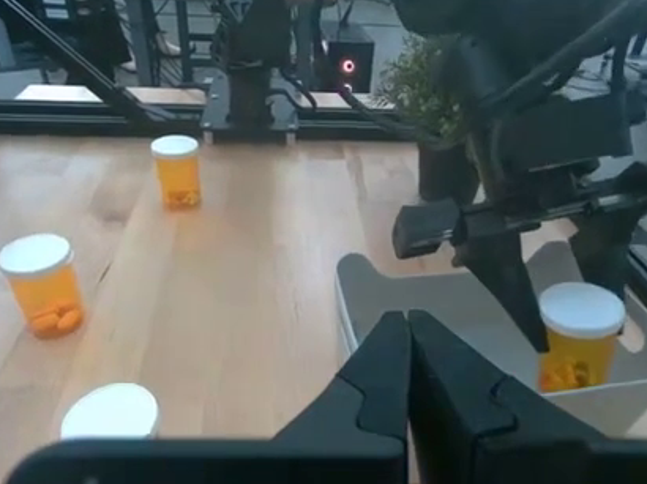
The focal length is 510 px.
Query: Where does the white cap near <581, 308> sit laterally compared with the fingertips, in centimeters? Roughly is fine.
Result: 12 right
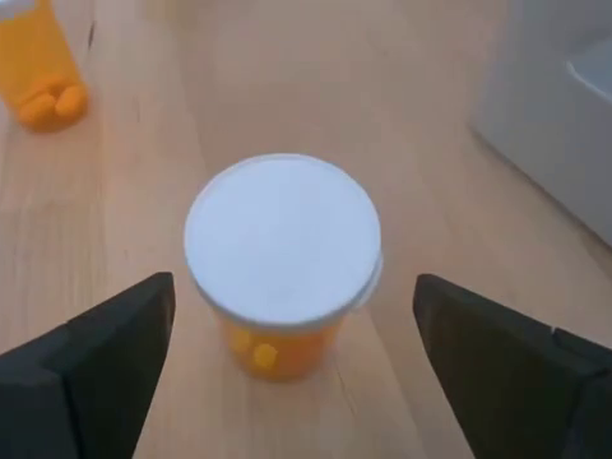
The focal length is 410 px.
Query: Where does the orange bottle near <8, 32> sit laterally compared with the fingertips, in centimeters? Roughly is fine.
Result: 11 left
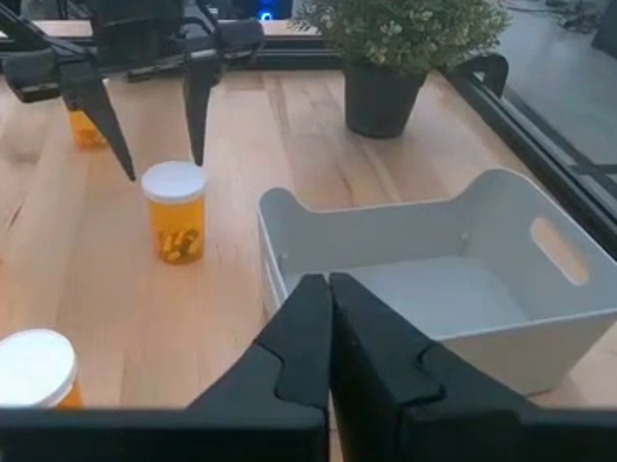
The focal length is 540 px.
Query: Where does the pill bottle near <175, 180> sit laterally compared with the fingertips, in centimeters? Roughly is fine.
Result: 7 left
